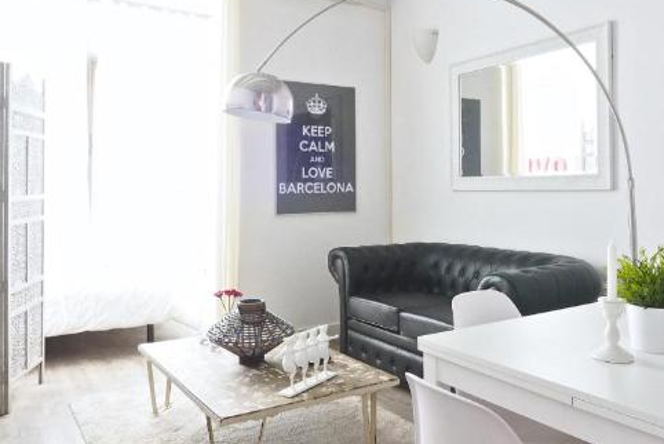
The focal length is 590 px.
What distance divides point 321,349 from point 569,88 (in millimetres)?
2194

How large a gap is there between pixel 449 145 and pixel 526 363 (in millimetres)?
3155

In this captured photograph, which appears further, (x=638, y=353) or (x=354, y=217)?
(x=354, y=217)

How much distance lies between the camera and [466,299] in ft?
7.10

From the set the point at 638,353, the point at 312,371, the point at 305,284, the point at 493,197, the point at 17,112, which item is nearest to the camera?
the point at 638,353

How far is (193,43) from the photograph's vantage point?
4988 mm

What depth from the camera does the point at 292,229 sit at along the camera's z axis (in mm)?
4818

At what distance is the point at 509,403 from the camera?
152 centimetres

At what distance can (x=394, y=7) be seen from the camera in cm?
508

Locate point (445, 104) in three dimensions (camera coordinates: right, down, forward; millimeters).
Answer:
(888, -925, 4531)

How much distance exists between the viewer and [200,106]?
15.3 feet

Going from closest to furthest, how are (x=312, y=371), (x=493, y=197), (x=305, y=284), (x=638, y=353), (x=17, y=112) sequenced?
(x=638, y=353) → (x=312, y=371) → (x=17, y=112) → (x=493, y=197) → (x=305, y=284)

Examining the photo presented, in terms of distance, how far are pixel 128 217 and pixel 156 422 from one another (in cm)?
246

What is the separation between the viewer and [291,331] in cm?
300

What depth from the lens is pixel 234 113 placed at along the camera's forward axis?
280 cm

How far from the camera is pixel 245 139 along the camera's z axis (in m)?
4.62

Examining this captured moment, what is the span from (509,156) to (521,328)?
7.48 feet

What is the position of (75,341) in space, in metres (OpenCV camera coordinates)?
(-2.03, 0.93, 4.84)

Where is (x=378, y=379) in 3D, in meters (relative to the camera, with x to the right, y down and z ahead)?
(0.21, 0.70, 2.69)

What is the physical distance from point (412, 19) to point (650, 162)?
2.44 metres

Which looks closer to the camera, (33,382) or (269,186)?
(33,382)

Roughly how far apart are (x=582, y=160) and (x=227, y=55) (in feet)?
8.51

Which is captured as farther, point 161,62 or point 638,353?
point 161,62
